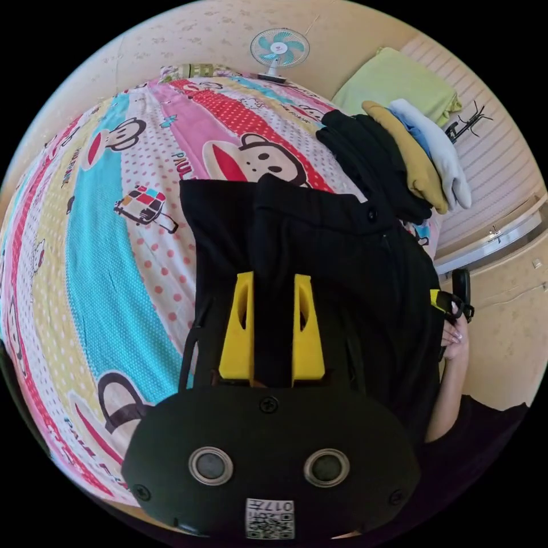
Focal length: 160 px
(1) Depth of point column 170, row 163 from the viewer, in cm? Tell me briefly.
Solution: Somewhere near 16.1 centimeters.
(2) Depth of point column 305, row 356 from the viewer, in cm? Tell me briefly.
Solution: Somewhere near 6.9 centimeters.
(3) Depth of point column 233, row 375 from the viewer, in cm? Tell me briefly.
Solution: Somewhere near 6.1 centimeters.
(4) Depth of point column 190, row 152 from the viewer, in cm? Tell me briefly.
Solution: Somewhere near 17.8 centimeters.
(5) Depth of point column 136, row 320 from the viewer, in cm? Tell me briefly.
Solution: Somewhere near 10.4 centimeters.
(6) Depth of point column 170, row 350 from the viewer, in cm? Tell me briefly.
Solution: Somewhere near 10.9 centimeters.
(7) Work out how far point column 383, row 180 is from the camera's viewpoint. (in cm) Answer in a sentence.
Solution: That's 28.6 centimeters.
